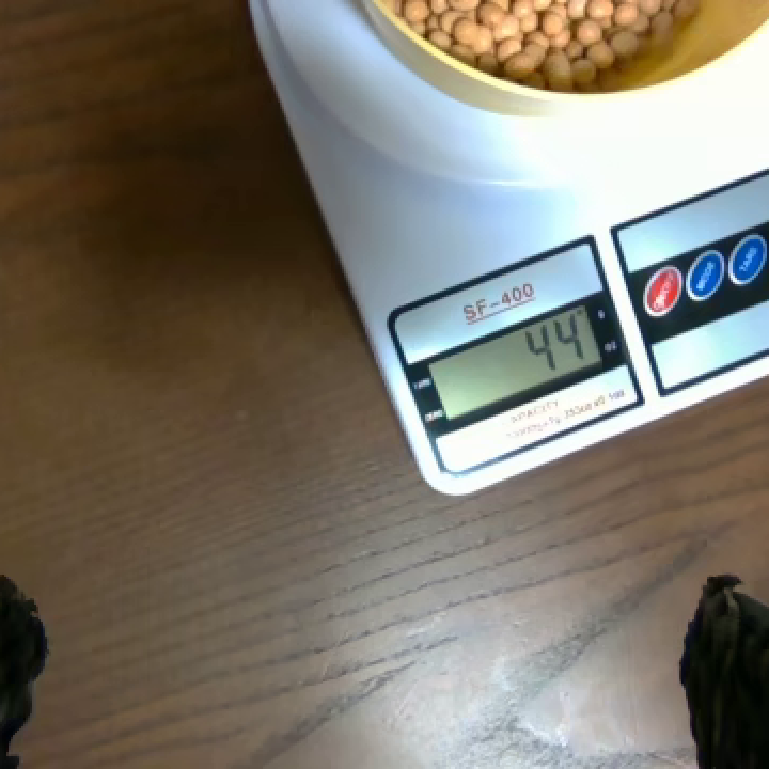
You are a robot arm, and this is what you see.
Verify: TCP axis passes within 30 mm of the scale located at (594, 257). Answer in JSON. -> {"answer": false}
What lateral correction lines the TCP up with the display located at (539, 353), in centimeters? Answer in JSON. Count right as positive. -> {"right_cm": 5.2}
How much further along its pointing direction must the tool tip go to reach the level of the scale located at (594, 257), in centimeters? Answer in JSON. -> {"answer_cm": 13.5}
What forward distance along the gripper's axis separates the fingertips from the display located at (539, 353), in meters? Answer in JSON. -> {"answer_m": 0.124}
